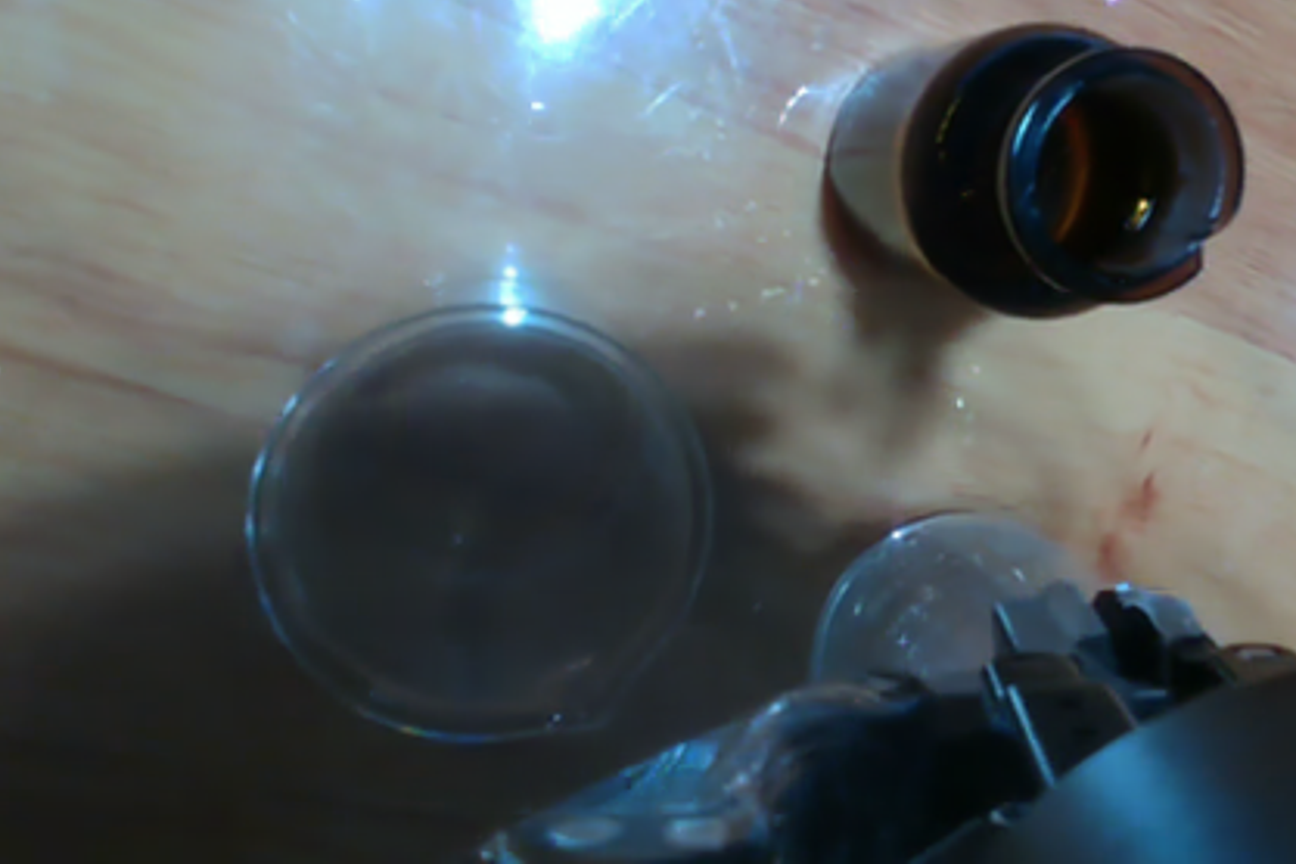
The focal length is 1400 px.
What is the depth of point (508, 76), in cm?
30.4
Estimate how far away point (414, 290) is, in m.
0.305
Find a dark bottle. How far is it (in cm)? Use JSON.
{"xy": [1033, 144], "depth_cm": 22.6}
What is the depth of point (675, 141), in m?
0.314
